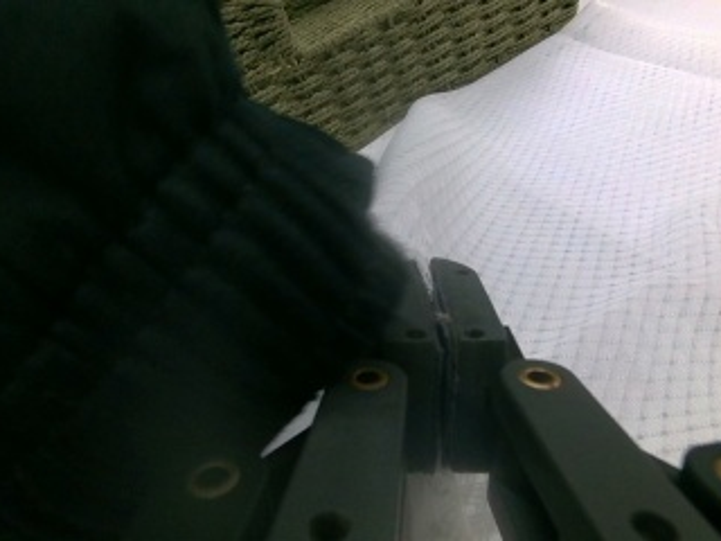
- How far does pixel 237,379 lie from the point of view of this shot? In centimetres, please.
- 7.5 cm
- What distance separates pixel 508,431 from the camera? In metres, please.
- 0.067 m
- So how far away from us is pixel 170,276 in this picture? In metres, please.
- 0.072 m
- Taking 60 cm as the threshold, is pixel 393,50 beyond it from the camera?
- no
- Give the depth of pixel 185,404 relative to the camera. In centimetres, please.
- 7.3 cm
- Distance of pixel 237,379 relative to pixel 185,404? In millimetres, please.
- 8 mm
